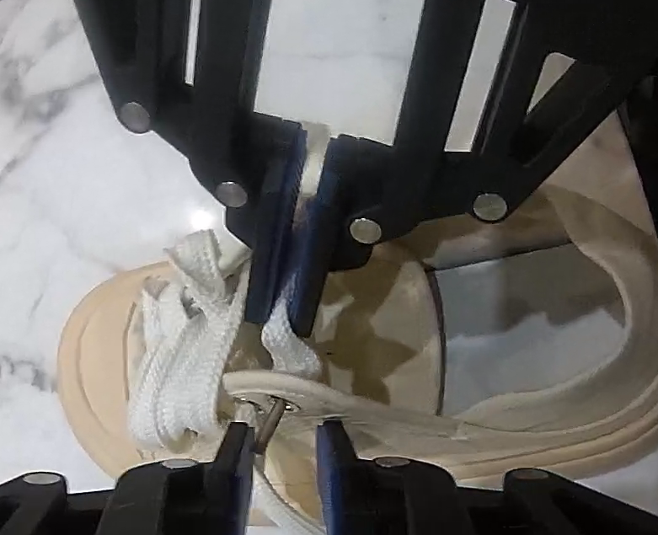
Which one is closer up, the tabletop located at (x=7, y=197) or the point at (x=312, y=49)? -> the point at (x=312, y=49)
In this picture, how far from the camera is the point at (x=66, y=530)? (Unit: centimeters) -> about 9.0 centimeters
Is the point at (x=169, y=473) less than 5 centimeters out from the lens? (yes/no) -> no
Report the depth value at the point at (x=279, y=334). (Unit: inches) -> about 5.9 inches
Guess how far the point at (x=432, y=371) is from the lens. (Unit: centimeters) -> about 19.3 centimeters
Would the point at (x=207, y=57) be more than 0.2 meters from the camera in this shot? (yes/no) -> no
